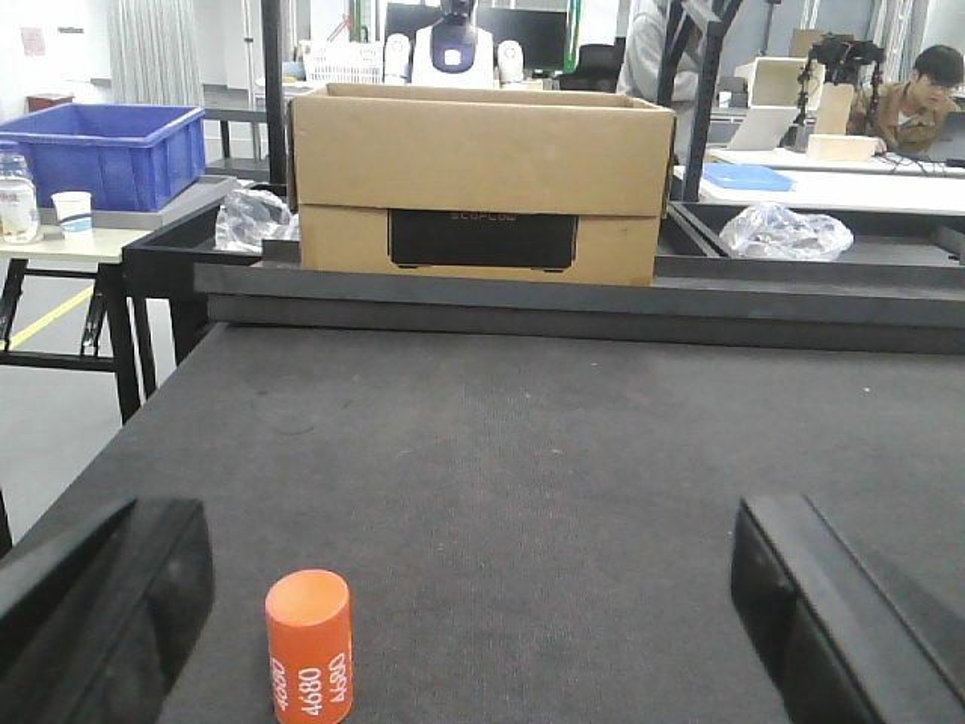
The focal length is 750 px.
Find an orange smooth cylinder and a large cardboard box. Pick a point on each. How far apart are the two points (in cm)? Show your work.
Orange smooth cylinder: pixel (309, 604), depth ≈ 40.4 cm
Large cardboard box: pixel (433, 181), depth ≈ 90.3 cm
Offset across the image ≈ 33.2 cm
Depth offset = 90.3 - 40.4 = 49.9 cm
Total distance = √(offset across the image² + depth offset²) = √(33.2² + 49.9²) = 59.9 cm
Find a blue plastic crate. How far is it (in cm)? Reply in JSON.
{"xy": [136, 157], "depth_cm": 144.3}
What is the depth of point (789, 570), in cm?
9.0
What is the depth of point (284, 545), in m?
0.566
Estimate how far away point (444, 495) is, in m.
0.632
